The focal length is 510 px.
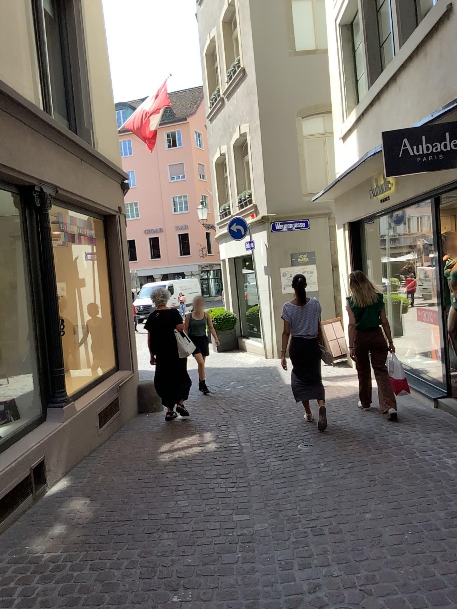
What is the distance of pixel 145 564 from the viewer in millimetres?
2791

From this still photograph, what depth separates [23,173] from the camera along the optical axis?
393 cm

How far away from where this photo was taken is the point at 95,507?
142 inches

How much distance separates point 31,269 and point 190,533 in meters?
2.64

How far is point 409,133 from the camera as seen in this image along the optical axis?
4.12 m

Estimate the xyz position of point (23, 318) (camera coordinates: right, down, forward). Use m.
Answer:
(-1.83, 0.14, 4.50)

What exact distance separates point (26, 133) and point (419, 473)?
4010 mm

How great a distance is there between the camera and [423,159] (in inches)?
162

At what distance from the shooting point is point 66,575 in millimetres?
2721

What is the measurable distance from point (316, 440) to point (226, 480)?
3.95 ft

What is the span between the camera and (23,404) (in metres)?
4.46

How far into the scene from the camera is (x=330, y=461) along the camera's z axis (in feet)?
13.8

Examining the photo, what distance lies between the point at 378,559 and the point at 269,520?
2.62 ft

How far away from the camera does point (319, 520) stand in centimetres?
315

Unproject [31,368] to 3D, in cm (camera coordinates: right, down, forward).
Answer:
(-178, 59, 453)

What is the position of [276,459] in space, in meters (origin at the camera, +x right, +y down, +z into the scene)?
(0.41, 1.37, 4.44)
